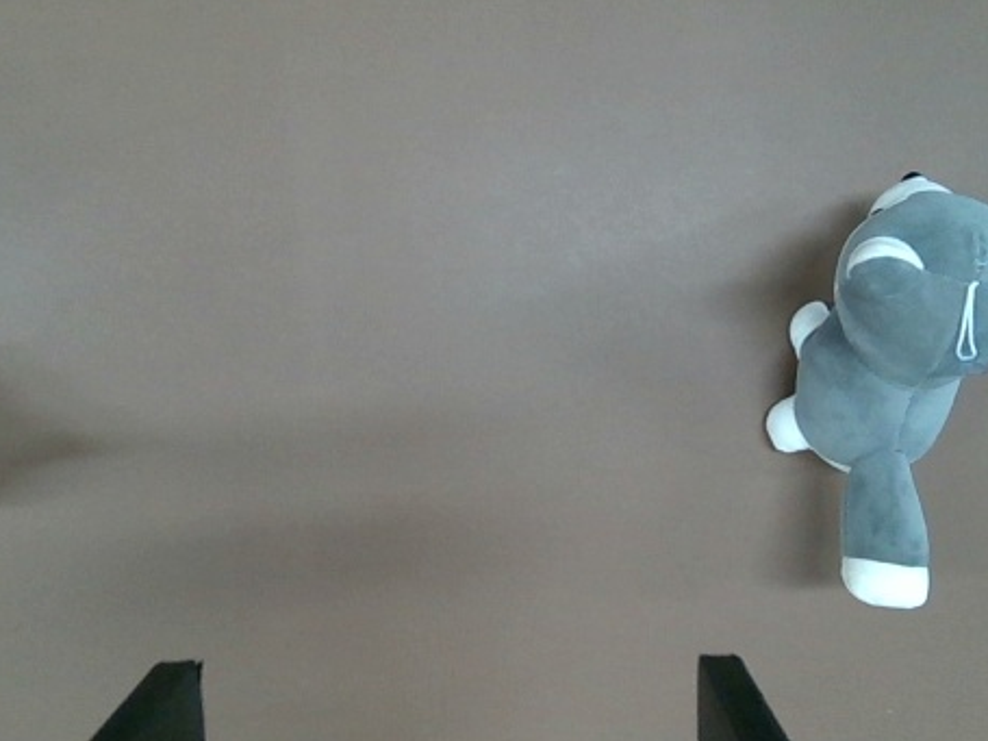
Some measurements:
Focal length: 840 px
Q: lateral offset of the toy @ (943, 281) from the end effector's fingertips. No need to be exact. 10 in to the right
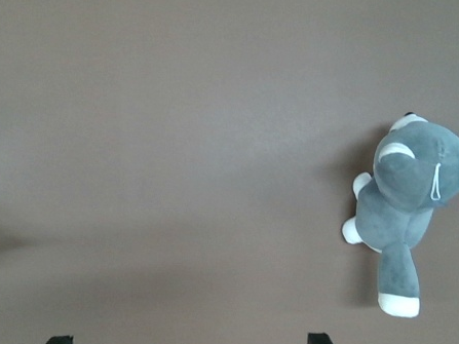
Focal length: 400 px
Q: lateral offset of the toy @ (425, 164) from the end effector's fingertips. No need to be exact. 10 in to the right
